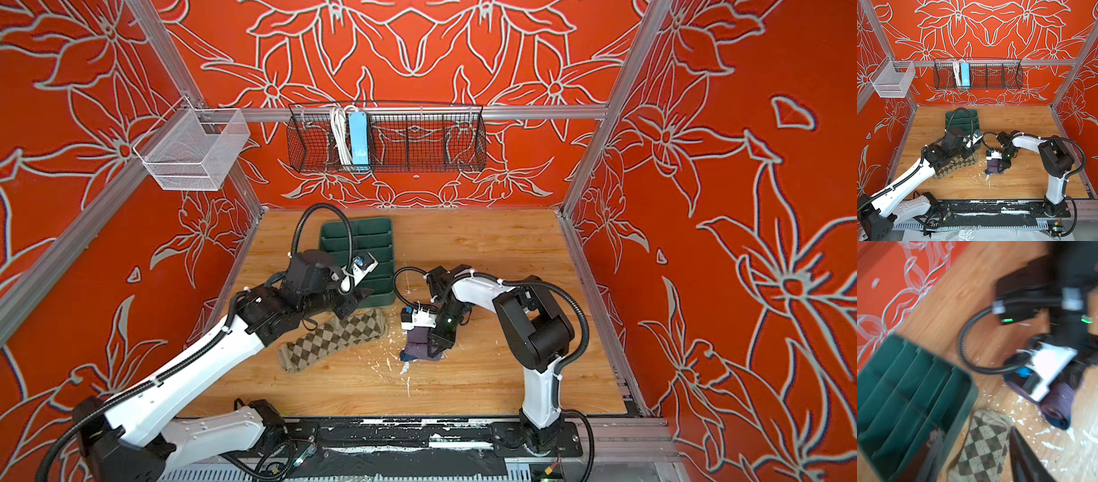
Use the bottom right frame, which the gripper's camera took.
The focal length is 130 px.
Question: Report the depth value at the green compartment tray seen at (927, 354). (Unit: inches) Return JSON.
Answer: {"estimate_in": 13.4}

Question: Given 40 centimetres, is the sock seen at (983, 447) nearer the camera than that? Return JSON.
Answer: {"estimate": true}

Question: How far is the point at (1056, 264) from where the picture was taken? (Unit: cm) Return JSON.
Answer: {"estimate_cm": 13.4}

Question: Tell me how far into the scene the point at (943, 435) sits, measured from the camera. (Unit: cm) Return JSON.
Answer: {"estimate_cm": 33.2}

